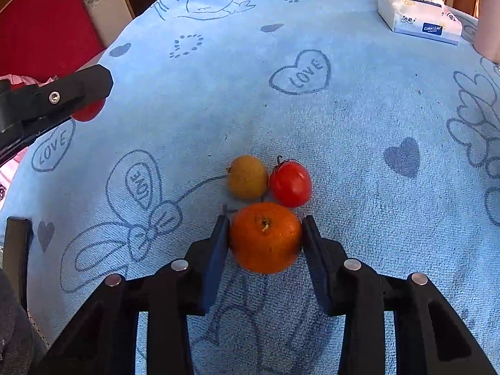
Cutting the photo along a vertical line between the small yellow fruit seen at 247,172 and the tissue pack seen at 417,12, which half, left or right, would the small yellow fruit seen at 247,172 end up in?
left

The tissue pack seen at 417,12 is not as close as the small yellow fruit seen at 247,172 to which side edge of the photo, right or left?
left

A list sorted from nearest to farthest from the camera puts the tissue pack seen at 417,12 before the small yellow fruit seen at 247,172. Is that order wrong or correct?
wrong

